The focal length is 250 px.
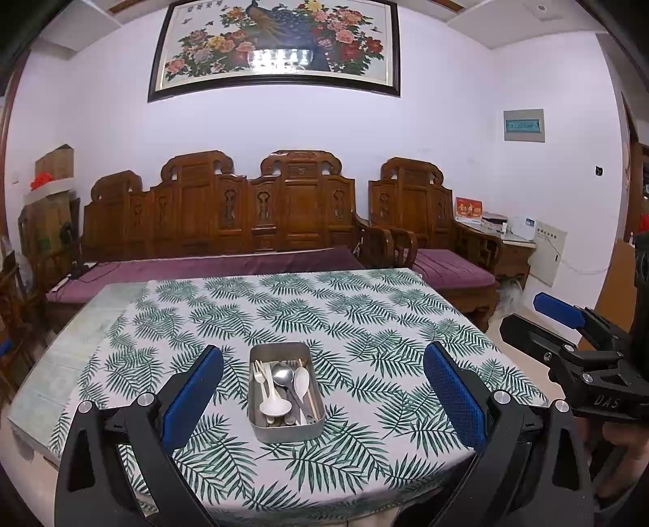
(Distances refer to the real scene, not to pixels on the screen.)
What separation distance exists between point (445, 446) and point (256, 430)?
32.1 cm

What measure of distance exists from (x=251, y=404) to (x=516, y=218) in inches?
85.92

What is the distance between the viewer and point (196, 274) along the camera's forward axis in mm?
1204

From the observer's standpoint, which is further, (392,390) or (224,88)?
(224,88)

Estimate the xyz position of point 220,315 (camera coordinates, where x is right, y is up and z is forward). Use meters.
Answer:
(-0.305, -0.117, 0.681)

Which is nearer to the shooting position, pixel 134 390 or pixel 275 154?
pixel 134 390

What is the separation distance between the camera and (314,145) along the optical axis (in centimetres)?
149.0

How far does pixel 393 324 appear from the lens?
677mm

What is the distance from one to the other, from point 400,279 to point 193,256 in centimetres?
124.4

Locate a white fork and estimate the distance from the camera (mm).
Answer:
(258, 374), 473 mm

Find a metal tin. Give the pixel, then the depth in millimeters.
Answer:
[283, 430], 327 millimeters

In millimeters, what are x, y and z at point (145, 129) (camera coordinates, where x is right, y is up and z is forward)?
(-1272, 1043, 1194)

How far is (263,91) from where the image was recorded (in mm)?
1283

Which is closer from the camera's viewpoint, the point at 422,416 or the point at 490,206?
the point at 422,416

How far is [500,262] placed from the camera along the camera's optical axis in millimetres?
1289

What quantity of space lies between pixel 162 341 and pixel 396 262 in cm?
111.2

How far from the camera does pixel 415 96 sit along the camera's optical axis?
1429 millimetres

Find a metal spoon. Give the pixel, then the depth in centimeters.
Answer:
(282, 373), 45.4 centimeters

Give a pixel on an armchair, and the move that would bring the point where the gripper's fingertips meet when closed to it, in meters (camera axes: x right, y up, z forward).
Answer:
(426, 227), offset (0.754, 0.393, 1.588)

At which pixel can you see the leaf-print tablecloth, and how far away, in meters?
[365, 324], 0.673 meters

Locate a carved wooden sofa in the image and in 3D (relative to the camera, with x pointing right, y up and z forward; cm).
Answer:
(243, 219), at (-51.3, 36.1, 150.2)

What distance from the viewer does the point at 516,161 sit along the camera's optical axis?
1.484 m

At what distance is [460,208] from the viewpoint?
1736 millimetres
